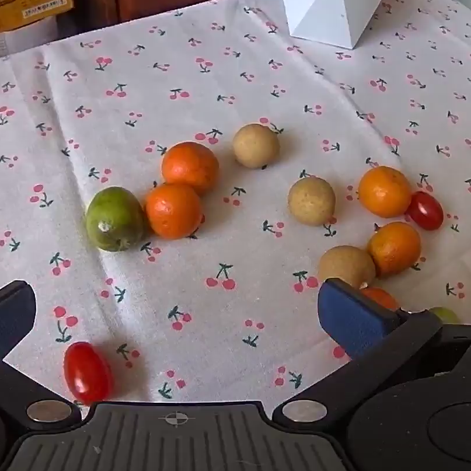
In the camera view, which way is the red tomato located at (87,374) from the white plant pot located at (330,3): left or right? left
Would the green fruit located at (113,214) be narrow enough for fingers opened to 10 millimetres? no
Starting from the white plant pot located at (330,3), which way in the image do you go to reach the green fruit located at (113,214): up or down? down
